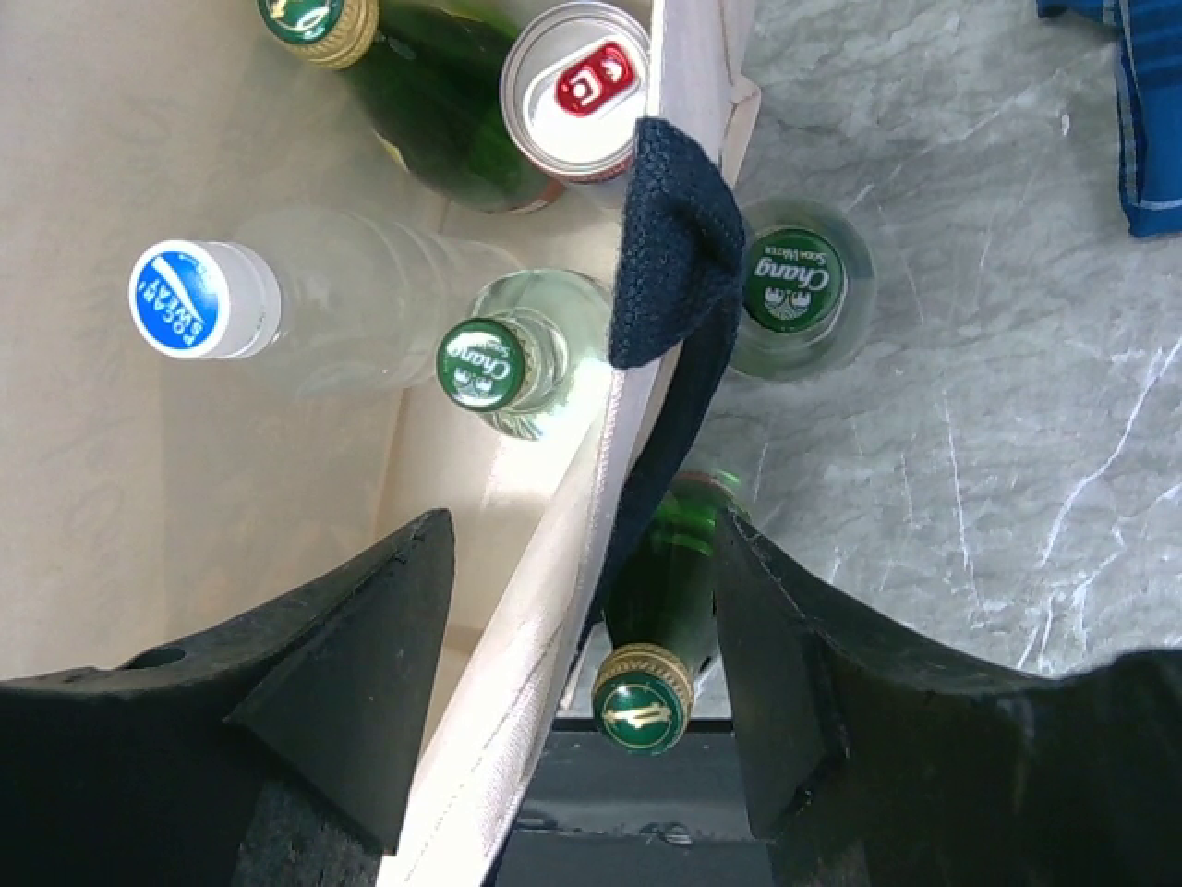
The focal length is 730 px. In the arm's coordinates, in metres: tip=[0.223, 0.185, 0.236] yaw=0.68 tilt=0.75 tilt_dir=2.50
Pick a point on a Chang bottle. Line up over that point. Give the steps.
Chang bottle: at (793, 281)
Where the gripper would land: (699, 409)
Error right in the picture: about 0.041 m
Error up in the picture: about 0.053 m
Picture right, in the arm's axes = (cos(yaw), sin(yaw)) = (cos(0.68), sin(0.68)) = (0.778, 0.629)
Picture up, in the arm's axes = (-sin(yaw), cos(yaw)) = (-0.629, 0.778)
Move = error right * picture right + error up * picture up = 0.041 * (0.778, 0.629) + 0.053 * (-0.629, 0.778) = (-0.001, 0.067) m
Target = tip + move = (0.223, 0.185) + (-0.001, 0.067) = (0.222, 0.252) m
Distance to move = sqrt((-0.001)^2 + 0.067^2) = 0.067 m
Lined up to begin with (within 0.02 m)? 0.067 >= 0.02, so no
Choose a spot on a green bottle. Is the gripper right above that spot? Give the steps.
Green bottle: at (651, 647)
Where the gripper would land: (699, 409)
Error right in the picture: about 0.007 m, ignoring height (the point only appears left of the landing spot because of the viewpoint)
Error up in the picture: about -0.049 m
Picture right, in the arm's axes = (cos(yaw), sin(yaw)) = (cos(0.68), sin(0.68)) = (0.778, 0.629)
Picture up, in the arm's axes = (-sin(yaw), cos(yaw)) = (-0.629, 0.778)
Move = error right * picture right + error up * picture up = 0.007 * (0.778, 0.629) + (-0.049) * (-0.629, 0.778) = (0.036, -0.034) m
Target = tip + move = (0.223, 0.185) + (0.036, -0.034) = (0.259, 0.151) m
Distance to move = sqrt(0.036^2 + (-0.034)^2) = 0.050 m
Lined up (within 0.02 m)? 0.050 >= 0.02, so no
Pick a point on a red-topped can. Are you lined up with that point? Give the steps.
Red-topped can: at (577, 71)
Where the gripper would land: (699, 409)
Error right in the picture: about -0.025 m
Error up in the picture: about 0.120 m
Picture right, in the arm's axes = (cos(yaw), sin(yaw)) = (cos(0.68), sin(0.68)) = (0.778, 0.629)
Picture up, in the arm's axes = (-sin(yaw), cos(yaw)) = (-0.629, 0.778)
Move = error right * picture right + error up * picture up = -0.025 * (0.778, 0.629) + 0.120 * (-0.629, 0.778) = (-0.095, 0.078) m
Target = tip + move = (0.223, 0.185) + (-0.095, 0.078) = (0.128, 0.263) m
Distance to move = sqrt((-0.095)^2 + 0.078^2) = 0.123 m
Lined up (within 0.02 m)? 0.123 >= 0.02, so no
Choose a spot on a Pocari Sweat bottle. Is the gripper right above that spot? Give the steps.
Pocari Sweat bottle: at (204, 300)
Where the gripper would land: (699, 409)
Error right in the picture: about -0.100 m
Error up in the picture: about 0.048 m
Picture right, in the arm's axes = (cos(yaw), sin(yaw)) = (cos(0.68), sin(0.68)) = (0.778, 0.629)
Picture up, in the arm's axes = (-sin(yaw), cos(yaw)) = (-0.629, 0.778)
Move = error right * picture right + error up * picture up = -0.100 * (0.778, 0.629) + 0.048 * (-0.629, 0.778) = (-0.108, -0.026) m
Target = tip + move = (0.223, 0.185) + (-0.108, -0.026) = (0.115, 0.159) m
Distance to move = sqrt((-0.108)^2 + (-0.026)^2) = 0.111 m
Lined up (within 0.02 m)? 0.111 >= 0.02, so no
